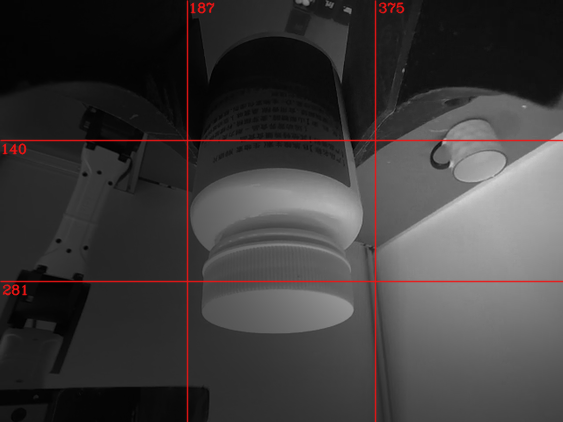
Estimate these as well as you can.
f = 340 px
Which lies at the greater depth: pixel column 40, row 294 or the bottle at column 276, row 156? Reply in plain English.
Seen from the camera, of pixel column 40, row 294 and the bottle at column 276, row 156 the further one is pixel column 40, row 294.
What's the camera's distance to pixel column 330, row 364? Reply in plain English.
Pixel column 330, row 364 lies at roughly 86.0cm from the camera.
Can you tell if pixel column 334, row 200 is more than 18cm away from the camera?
No.
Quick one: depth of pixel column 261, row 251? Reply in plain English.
From where the picture was taken, pixel column 261, row 251 is about 7.7cm away.
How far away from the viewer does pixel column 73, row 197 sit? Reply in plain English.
Along the camera's viewing axis, pixel column 73, row 197 is 48.9cm out.
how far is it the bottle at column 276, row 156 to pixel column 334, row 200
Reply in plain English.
The straight-line distance between the bottle at column 276, row 156 and pixel column 334, row 200 is 1.8cm.
